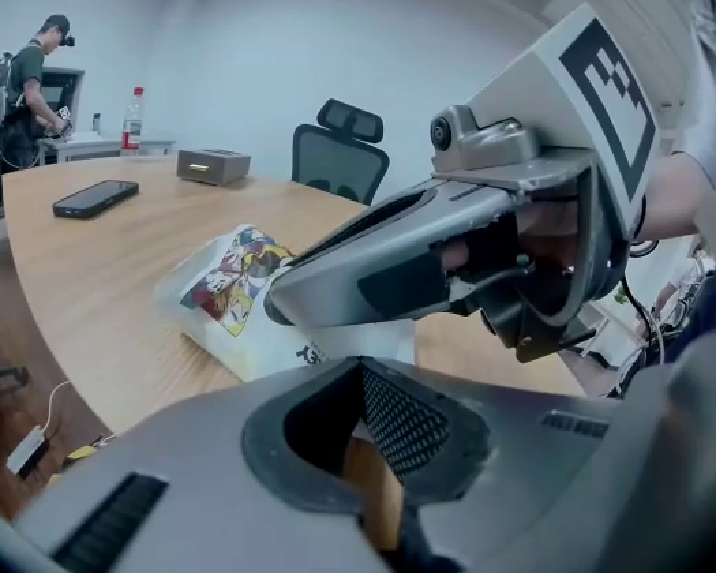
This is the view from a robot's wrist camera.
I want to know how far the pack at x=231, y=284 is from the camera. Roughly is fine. I'd estimate 11 cm.
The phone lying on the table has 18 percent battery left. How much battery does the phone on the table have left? The phone has 18 percent battery left.
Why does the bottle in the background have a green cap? Its cap is actually red.
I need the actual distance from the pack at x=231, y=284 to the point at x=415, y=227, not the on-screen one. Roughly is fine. I'd say 11 cm.
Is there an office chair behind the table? Yes, an office chair with a headrest stands behind the table.
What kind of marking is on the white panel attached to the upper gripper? A black-and-white square fiducial-style marker.
